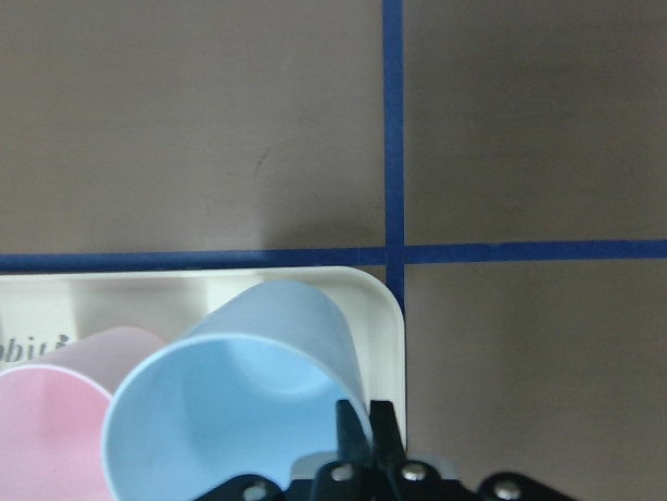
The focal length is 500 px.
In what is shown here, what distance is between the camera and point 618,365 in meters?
0.274

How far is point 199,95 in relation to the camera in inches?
10.23

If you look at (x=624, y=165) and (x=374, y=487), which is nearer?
(x=374, y=487)

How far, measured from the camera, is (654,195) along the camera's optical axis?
0.846ft

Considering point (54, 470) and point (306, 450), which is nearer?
point (306, 450)

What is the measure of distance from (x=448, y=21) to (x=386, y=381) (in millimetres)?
190

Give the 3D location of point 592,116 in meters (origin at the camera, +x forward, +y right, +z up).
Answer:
(0.253, 0.130, 0.067)

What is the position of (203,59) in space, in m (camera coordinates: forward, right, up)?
(0.256, -0.066, 0.097)

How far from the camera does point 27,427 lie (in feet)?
0.778

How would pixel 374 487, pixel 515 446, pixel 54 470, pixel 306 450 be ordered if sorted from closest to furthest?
pixel 374 487 → pixel 306 450 → pixel 54 470 → pixel 515 446

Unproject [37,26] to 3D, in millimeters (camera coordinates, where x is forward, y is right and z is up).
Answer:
(257, -152, 115)

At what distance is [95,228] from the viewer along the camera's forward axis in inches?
10.81

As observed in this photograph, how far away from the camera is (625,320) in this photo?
0.270 m

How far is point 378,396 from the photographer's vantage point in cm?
28.0

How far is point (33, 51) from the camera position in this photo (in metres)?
0.260

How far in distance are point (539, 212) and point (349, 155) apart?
103 millimetres

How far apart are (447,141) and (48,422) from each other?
9.63 inches

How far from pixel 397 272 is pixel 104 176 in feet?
0.540

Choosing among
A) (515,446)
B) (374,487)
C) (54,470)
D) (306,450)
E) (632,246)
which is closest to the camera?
(374,487)

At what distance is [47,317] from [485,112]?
262 mm

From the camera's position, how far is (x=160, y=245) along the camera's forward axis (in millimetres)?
275

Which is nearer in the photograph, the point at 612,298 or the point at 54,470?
the point at 54,470

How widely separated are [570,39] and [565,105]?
0.031 m
